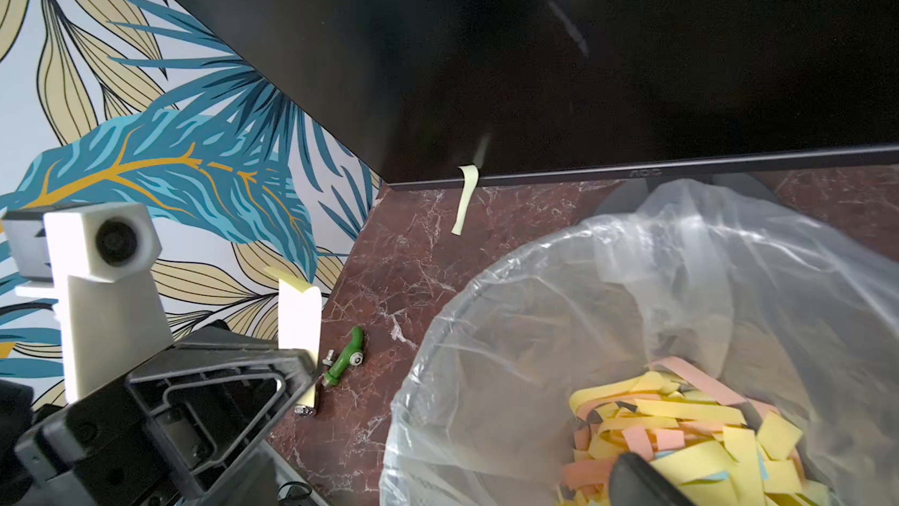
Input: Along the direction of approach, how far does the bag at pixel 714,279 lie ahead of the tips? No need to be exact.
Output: 9 cm
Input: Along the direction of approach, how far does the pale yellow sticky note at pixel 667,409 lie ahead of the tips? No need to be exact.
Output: 17 cm
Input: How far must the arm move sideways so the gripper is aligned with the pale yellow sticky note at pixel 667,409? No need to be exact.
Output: 19 cm right
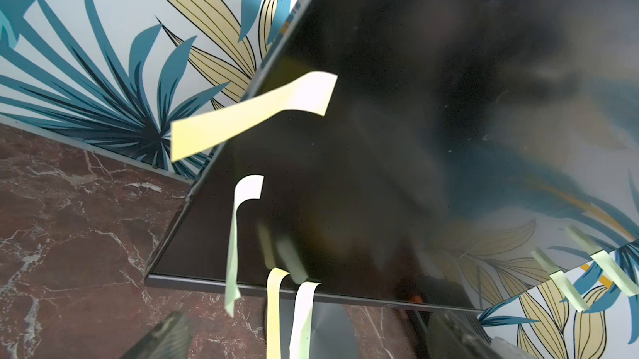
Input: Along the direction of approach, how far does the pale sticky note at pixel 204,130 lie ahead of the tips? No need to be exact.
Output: 2 cm
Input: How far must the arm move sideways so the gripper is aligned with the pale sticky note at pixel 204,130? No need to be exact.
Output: 3 cm left
